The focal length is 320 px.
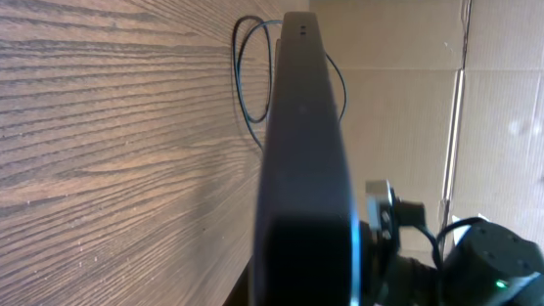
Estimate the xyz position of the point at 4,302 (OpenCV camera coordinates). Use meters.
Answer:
(-0.143, 0.080, 0.173)

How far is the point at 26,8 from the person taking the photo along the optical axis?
0.568ft

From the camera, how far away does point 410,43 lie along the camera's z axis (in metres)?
0.903

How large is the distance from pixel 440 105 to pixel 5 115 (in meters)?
0.969

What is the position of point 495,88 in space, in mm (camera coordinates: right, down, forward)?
(616, -178, 850)

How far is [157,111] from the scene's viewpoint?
0.939 feet

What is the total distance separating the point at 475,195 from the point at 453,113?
0.801ft

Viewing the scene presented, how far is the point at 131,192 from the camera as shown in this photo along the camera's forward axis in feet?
0.855

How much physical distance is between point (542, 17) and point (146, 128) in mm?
1024

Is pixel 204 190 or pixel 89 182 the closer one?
pixel 89 182

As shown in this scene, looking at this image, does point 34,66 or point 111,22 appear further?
point 111,22

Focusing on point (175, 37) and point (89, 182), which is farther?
point (175, 37)

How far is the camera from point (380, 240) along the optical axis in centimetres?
31.1

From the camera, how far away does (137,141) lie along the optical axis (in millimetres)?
265

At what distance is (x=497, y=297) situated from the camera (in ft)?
0.855

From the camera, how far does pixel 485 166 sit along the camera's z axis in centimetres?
88.2

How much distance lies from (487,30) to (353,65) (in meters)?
0.365

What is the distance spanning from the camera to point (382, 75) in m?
0.936

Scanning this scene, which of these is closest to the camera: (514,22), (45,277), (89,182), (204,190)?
(45,277)

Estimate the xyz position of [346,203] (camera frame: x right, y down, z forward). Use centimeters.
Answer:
(1.2, 0.8, 5.2)

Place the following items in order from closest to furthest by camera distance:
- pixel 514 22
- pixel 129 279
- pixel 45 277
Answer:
pixel 45 277 < pixel 129 279 < pixel 514 22

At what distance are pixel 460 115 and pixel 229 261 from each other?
30.52 inches

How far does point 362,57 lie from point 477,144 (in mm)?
414
